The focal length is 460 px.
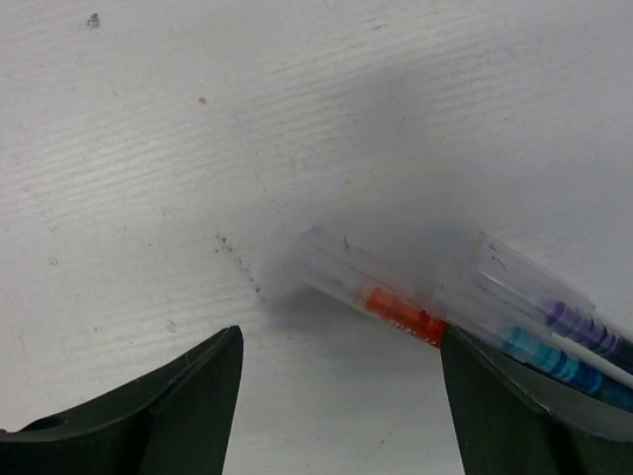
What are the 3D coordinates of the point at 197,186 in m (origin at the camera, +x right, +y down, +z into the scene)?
(-0.040, -0.017, 0.158)

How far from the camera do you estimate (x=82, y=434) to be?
6.6 centimetres

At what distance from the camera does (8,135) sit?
16.3 cm

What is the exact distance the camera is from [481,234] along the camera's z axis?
0.148 m

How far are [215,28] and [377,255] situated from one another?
87mm

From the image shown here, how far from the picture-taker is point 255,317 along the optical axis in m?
0.167

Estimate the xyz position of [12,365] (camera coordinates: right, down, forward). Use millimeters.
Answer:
(-121, 51, 187)

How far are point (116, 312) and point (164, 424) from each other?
10.1 cm

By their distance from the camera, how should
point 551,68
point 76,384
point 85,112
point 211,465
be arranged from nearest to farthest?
point 211,465 < point 551,68 < point 85,112 < point 76,384

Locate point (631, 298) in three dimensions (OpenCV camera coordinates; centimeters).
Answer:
(10.5, 2.0, 14.6)

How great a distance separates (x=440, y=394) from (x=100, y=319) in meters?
0.130

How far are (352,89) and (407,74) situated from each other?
17mm

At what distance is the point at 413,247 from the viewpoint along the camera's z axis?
0.152m

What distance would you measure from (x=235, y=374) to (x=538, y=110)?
121 millimetres

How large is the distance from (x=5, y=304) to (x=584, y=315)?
0.212 meters

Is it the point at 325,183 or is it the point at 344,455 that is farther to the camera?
the point at 344,455

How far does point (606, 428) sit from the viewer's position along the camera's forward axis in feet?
0.219

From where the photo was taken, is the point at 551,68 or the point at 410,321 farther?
the point at 410,321

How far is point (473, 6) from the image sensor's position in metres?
0.133

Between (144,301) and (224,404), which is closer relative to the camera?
(224,404)

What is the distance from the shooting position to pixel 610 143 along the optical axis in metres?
0.136

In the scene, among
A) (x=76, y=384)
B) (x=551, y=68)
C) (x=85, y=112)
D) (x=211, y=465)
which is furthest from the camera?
(x=76, y=384)

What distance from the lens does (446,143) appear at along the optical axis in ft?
0.469
